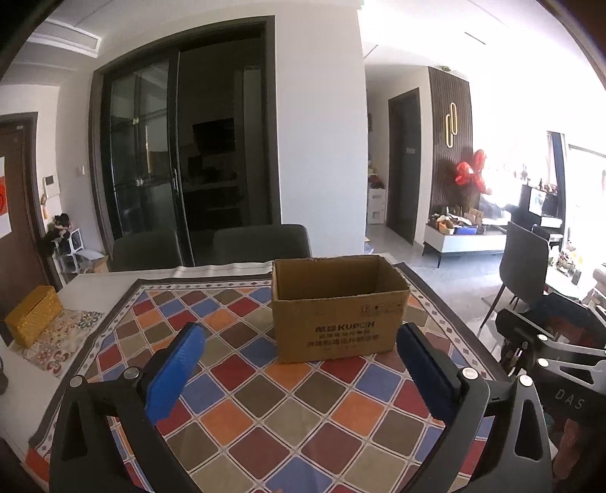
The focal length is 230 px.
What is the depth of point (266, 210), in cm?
165.1
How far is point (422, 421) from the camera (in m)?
0.27
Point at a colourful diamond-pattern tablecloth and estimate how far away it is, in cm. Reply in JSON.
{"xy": [265, 410], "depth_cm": 31.8}
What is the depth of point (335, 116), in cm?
129.9
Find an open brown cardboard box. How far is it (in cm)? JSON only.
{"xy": [337, 307], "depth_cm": 35.7}
